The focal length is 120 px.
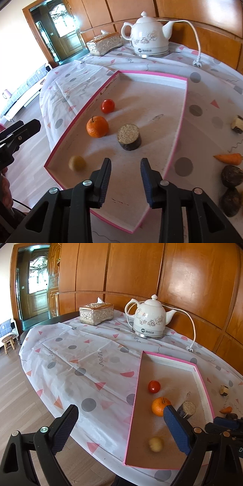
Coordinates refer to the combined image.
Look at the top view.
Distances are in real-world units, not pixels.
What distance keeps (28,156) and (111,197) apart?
1.38 meters

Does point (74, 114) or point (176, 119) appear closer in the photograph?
point (176, 119)

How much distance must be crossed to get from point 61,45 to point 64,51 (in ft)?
0.88

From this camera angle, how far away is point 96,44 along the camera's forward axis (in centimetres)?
49.3

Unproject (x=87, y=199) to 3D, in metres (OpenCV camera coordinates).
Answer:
(-0.022, 0.050, 0.059)

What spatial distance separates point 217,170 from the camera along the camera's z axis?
0.407 ft

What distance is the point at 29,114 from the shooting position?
1597mm

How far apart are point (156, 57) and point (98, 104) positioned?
0.890ft

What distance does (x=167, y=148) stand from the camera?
0.549ft

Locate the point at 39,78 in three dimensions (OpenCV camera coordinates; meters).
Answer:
(-1.552, -0.850, 1.672)

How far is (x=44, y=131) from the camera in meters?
1.12

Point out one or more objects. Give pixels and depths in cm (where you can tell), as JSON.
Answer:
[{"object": "carrot", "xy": [229, 158]}, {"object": "pale cube", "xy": [238, 124]}, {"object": "small yellow fruit", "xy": [77, 163], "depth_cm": 16.6}, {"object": "pink-rimmed tray", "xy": [180, 120]}, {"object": "tomato", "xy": [108, 106], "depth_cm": 23.1}, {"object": "brown cut cylinder", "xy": [129, 137], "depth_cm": 16.6}]

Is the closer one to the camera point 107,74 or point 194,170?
point 194,170

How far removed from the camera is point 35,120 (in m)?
0.12

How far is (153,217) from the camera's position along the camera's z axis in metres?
0.11

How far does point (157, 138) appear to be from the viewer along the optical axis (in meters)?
0.18

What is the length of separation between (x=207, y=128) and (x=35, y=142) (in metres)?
1.48
